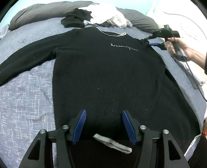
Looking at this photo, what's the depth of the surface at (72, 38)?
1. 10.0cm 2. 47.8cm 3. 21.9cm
3

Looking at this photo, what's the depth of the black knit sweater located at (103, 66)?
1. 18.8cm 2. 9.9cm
1

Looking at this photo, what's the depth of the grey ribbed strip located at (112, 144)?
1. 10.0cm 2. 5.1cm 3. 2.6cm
1

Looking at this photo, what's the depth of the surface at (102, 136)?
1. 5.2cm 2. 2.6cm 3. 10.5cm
3

